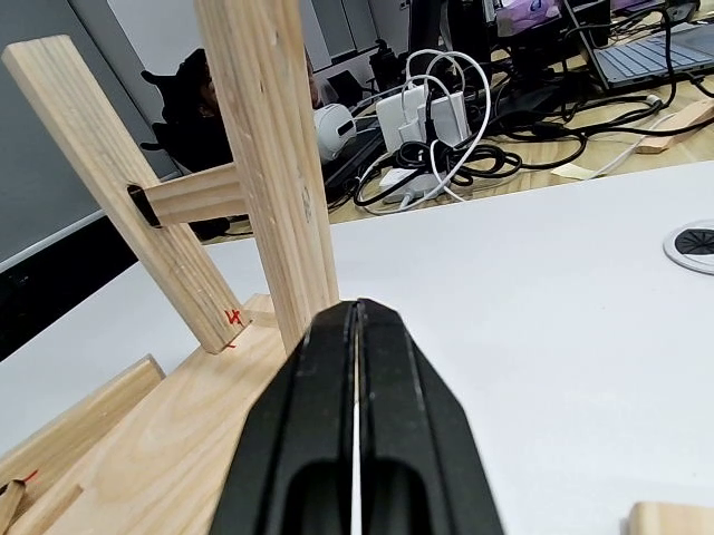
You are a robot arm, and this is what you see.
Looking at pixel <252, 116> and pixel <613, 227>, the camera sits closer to pixel <252, 116>.
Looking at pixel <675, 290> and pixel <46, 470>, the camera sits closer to pixel <675, 290>.
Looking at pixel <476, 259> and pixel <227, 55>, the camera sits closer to pixel <227, 55>.
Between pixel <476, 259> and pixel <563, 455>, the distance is 15.9 centimetres.
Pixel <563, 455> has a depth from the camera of 14.0 centimetres.
